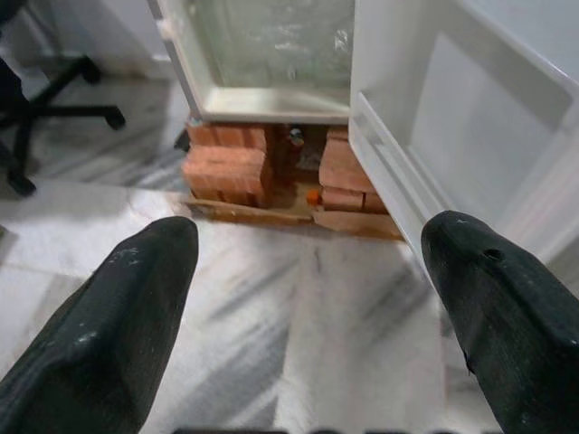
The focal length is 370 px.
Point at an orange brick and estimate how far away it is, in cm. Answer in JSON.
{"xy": [336, 199], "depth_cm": 83.8}
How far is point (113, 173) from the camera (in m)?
1.103
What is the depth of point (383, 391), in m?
0.703
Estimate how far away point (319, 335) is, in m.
0.776
